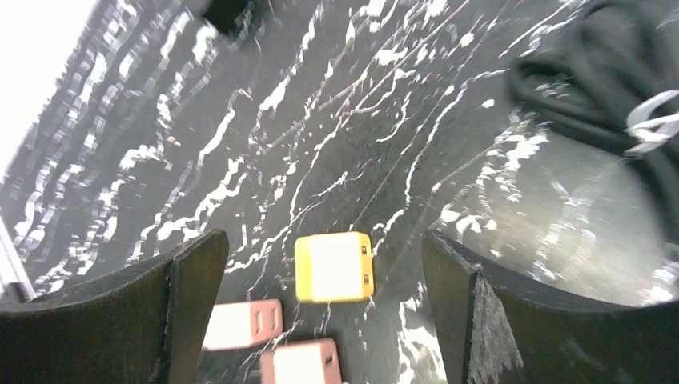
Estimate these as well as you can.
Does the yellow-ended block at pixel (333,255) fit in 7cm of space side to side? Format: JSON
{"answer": true}
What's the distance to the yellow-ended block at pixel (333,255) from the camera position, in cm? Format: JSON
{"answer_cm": 21.5}
